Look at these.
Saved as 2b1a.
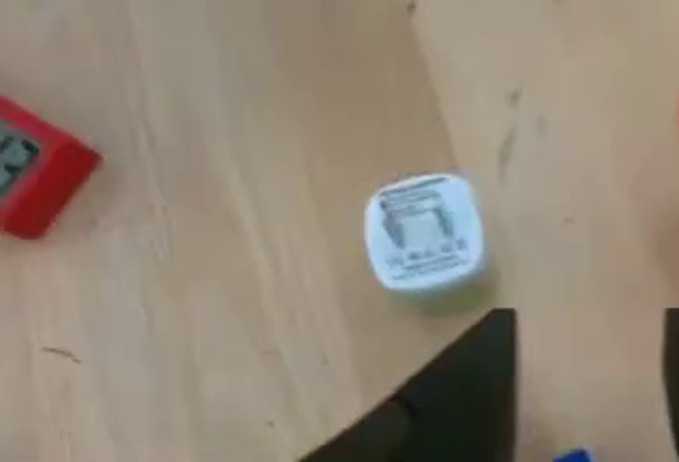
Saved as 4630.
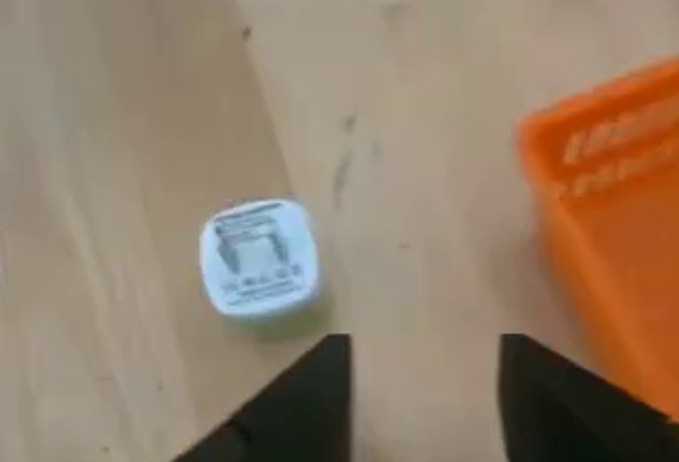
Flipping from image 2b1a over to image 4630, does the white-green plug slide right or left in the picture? Left
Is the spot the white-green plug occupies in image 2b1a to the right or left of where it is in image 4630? Right
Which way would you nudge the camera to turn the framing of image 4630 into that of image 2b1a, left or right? Left
